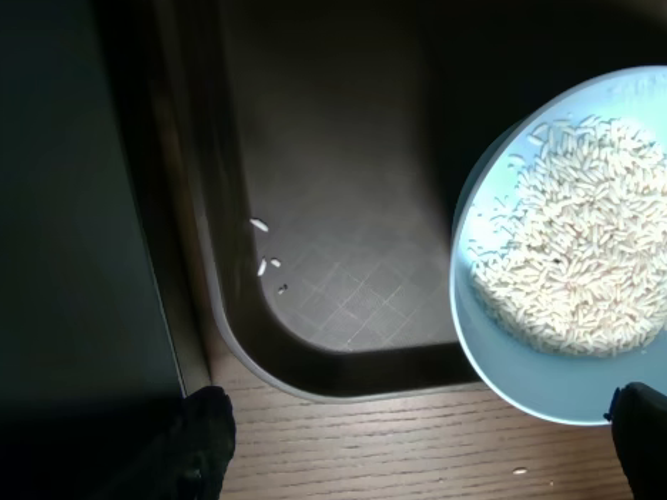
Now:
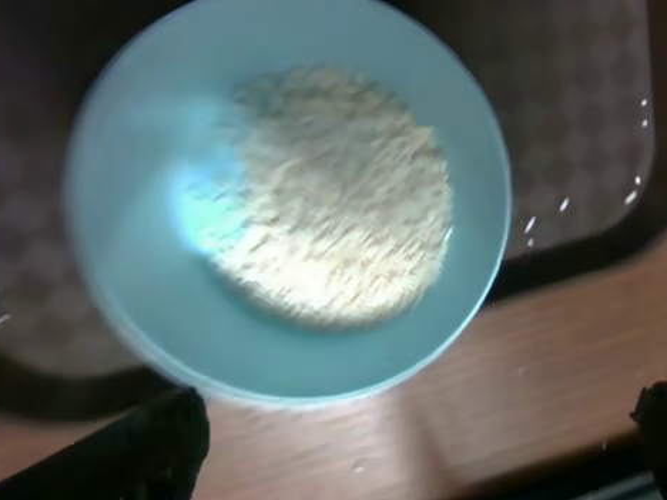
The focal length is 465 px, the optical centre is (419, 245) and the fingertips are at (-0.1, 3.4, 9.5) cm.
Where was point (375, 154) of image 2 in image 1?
[646, 207]
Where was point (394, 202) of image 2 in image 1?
[652, 252]
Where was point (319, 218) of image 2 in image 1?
[586, 255]
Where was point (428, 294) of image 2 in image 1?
[657, 338]
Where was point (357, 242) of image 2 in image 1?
[616, 282]
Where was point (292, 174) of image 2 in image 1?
[569, 211]
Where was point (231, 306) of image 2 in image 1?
[482, 313]
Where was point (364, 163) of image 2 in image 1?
[636, 213]
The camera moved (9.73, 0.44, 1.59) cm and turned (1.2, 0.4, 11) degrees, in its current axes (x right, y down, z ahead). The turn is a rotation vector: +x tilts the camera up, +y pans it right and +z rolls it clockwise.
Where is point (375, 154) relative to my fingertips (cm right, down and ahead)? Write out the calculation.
In image 1: (646, 207)
Lens distortion: small
With the camera's turn undone = (646, 207) rotated by (-1.2, -0.4, -11) degrees = (631, 175)
Parallax in x = 631 - 375 = 256 px
Pixels from centre = 631 - 419 = 212 px
Depth = (focal length * move right - pixels from centre * move ahead) / parallax = (465 * 9.73 - 212 * 1.59) / 256 = (4524.45 - 337.08) / 256 = 4187.37 / 256 = 16.4 cm
Right of the camera = (x - centre x) * depth / focal length = (375 - 419) * 16.4 / 465 = -1.6 cm
Down from the camera = (y - centre y) * depth / focal length = (154 - 245) * 16.4 / 465 = -3.2 cm
Offset = (right, down, depth) - fingertips = (-1.6, -3.2, 16.4) - (-0.1, 3.4, 9.5) = (-1.5, -6.6, 6.9) cm
Between the fingers? no
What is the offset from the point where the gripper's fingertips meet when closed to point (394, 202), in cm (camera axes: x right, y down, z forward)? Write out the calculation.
In image 1: (652, 252)
Lens distortion: small
With the camera's turn undone = (652, 252) rotated by (-1.2, -0.4, -11) degrees = (646, 218)
Parallax in x = 646 - 394 = 252 px
Pixels from centre = 646 - 419 = 227 px
Depth = (focal length * move right - pixels from centre * move ahead) / parallax = (465 * 9.73 - 227 * 1.59) / 252 = (4524.45 - 360.93) / 252 = 4163.52 / 252 = 16.5 cm
Right of the camera = (x - centre x) * depth / focal length = (394 - 419) * 16.5 / 465 = -0.9 cm
Down from the camera = (y - centre y) * depth / focal length = (202 - 245) * 16.5 / 465 = -1.5 cm
Offset = (right, down, depth) - fingertips = (-0.9, -1.5, 16.5) - (-0.1, 3.4, 9.5) = (-0.8, -4.9, 7.0) cm
Between the fingers? no
